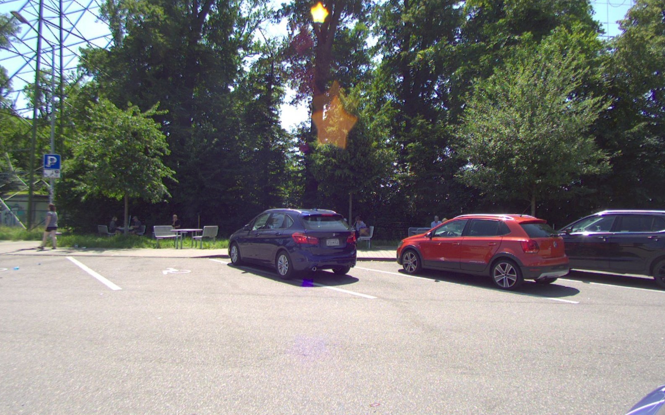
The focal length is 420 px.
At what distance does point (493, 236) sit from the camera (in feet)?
29.1

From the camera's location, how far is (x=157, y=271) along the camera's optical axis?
9.95 m

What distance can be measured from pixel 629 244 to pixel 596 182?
42.2ft

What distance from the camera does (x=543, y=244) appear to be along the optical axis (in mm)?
8352

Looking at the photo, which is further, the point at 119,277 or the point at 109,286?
the point at 119,277

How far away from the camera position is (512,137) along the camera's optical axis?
17509 mm

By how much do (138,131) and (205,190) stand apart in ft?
28.6

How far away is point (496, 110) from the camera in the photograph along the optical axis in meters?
21.0

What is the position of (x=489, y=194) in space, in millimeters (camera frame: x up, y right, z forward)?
(558, 7151, 19675)

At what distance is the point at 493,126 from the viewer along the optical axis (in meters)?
19.1

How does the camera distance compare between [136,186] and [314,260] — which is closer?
[314,260]

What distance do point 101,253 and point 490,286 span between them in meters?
11.9

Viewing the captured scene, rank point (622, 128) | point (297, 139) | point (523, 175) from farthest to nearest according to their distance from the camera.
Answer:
1. point (297, 139)
2. point (622, 128)
3. point (523, 175)

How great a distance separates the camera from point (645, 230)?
9336mm

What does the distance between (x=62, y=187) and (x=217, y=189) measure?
1142 centimetres

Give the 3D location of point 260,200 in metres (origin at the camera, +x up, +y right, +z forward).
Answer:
(0.51, -5.33, 30.52)

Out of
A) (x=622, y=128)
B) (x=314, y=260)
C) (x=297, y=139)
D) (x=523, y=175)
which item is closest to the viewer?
(x=314, y=260)

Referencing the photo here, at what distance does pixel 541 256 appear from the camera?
827 cm

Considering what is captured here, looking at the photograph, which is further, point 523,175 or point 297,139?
point 297,139

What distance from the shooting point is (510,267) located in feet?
28.0

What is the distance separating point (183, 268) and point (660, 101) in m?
25.2

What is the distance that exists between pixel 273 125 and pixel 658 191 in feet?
67.9

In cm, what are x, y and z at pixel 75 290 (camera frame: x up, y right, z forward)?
(-147, -474, 732)
